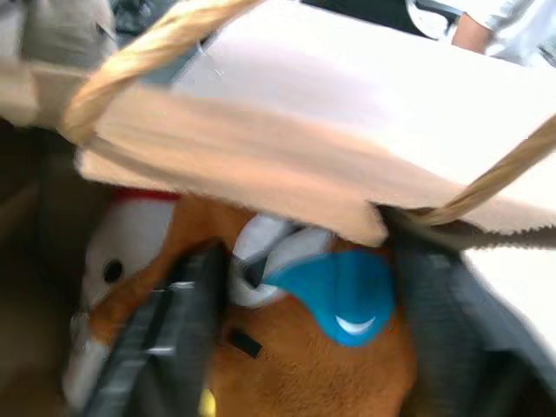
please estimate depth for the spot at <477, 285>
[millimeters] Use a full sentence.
Seen from the camera, the spot at <477, 285> lies at a depth of 66 mm.
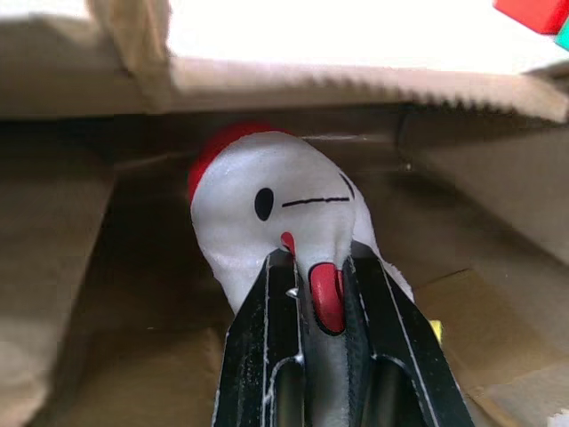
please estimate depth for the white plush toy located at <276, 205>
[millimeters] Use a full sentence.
Seen from the camera, the white plush toy located at <276, 205> lies at a depth of 99 mm.
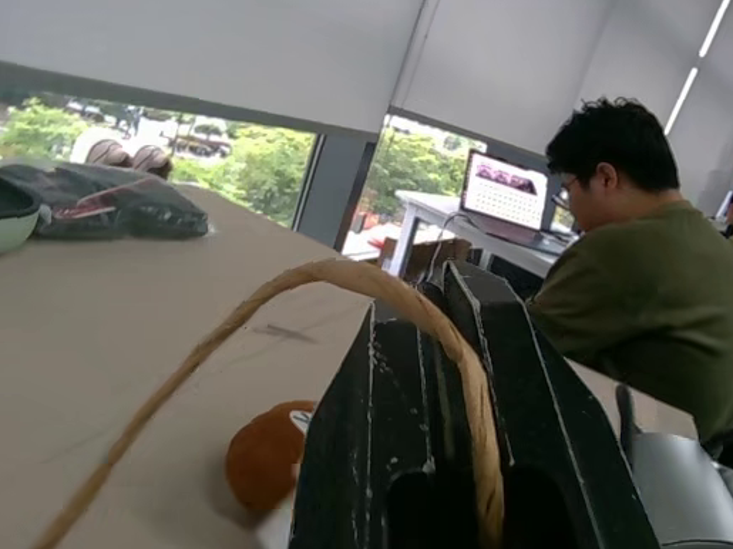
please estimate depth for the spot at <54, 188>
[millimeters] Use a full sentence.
Seen from the camera, the spot at <54, 188> lies at a depth of 537 mm.
